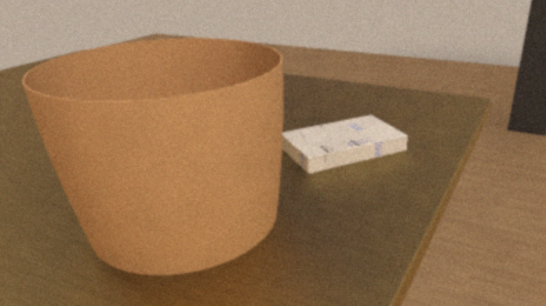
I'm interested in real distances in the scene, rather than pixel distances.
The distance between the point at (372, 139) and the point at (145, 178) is 13.8 inches.
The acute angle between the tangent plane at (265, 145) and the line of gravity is 4°.
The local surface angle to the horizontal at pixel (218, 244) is 82°.
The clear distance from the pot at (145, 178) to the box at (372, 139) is 2.5 inches.
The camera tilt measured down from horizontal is 25°.
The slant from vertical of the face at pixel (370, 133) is 90°.
